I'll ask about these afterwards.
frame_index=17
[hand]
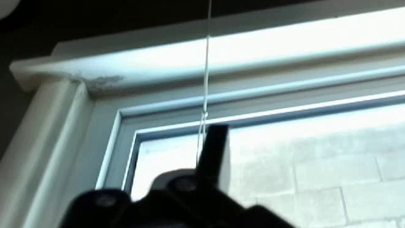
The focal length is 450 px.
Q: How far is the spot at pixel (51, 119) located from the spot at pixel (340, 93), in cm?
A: 32.7 cm
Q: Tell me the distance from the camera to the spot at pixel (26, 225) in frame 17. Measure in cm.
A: 44.4 cm
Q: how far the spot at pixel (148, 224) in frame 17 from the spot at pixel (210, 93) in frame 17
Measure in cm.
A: 42.9 cm
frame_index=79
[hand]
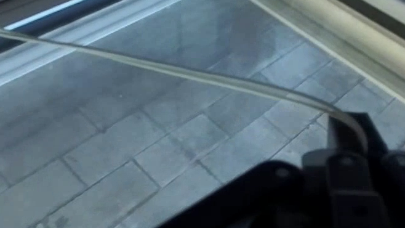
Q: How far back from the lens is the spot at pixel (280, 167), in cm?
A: 12.0 cm
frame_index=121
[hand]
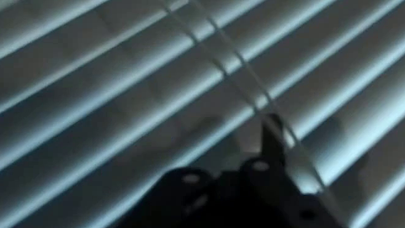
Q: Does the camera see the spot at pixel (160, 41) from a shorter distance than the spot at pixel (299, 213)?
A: no
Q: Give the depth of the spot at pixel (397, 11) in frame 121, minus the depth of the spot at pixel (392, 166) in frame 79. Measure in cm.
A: 13.4 cm
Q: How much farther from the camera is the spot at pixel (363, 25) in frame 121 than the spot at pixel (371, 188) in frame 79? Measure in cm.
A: 14.0 cm
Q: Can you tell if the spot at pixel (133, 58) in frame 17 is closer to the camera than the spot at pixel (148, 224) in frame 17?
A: no
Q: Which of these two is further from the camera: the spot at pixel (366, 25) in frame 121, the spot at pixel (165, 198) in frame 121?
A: the spot at pixel (366, 25) in frame 121
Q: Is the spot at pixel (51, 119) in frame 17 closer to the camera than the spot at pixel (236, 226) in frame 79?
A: no
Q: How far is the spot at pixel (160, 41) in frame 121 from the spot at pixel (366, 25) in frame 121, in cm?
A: 11.6 cm
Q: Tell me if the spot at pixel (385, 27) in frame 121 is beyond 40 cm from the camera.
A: no
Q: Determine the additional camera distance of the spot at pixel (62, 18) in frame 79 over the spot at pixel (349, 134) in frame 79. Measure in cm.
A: 26.3 cm
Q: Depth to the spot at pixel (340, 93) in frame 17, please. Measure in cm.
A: 49.9 cm
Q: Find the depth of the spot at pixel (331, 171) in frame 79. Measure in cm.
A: 11.9 cm
